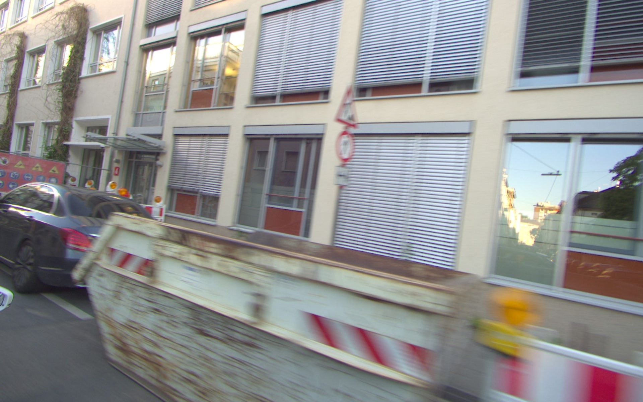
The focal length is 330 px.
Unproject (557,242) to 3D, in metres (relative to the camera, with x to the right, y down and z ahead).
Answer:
(3.79, 0.51, 5.35)

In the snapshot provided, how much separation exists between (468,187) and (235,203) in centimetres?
582

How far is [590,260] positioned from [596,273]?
0.21m

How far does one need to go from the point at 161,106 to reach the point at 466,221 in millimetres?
10751

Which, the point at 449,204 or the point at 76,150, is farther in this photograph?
the point at 76,150

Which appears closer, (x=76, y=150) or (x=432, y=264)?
(x=432, y=264)

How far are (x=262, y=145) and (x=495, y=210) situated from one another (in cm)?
659

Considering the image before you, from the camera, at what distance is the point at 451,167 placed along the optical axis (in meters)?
6.11

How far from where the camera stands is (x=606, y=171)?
8.01 meters

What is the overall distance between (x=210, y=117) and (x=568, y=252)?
9.01m

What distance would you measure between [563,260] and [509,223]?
0.93m

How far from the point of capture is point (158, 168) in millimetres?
10582

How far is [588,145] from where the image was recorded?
17.1 ft

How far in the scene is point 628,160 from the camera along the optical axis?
696 cm

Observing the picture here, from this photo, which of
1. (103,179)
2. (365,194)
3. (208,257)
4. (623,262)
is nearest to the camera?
(623,262)

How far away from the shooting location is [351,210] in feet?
23.3

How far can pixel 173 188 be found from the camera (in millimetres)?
10378

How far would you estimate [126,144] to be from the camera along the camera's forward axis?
33.7 feet

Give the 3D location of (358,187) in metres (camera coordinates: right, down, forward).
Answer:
(0.75, -0.46, 7.04)

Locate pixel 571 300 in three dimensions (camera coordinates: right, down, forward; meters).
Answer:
(3.74, 1.31, 4.97)

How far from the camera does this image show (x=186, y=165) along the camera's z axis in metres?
10.2

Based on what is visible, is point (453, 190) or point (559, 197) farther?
point (559, 197)

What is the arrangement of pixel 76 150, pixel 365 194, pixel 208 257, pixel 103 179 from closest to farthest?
1. pixel 365 194
2. pixel 208 257
3. pixel 103 179
4. pixel 76 150
